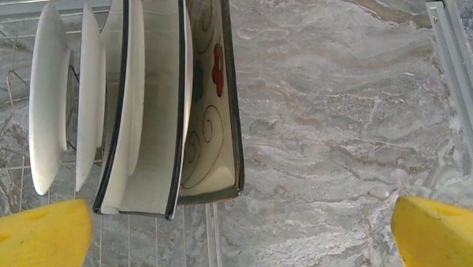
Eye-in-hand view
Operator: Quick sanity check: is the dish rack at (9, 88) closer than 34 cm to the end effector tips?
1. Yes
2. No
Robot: 2
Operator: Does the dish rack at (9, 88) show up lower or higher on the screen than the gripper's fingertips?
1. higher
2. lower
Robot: 1
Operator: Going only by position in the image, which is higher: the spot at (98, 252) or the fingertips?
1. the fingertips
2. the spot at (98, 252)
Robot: 1
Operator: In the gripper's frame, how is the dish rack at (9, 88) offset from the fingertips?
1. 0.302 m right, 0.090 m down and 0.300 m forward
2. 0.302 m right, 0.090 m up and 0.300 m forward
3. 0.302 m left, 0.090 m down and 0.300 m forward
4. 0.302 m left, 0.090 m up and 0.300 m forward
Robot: 3
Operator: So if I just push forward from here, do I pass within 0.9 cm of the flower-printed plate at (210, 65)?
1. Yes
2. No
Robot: 2
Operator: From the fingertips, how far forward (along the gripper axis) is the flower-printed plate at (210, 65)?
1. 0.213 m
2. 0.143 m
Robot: 2
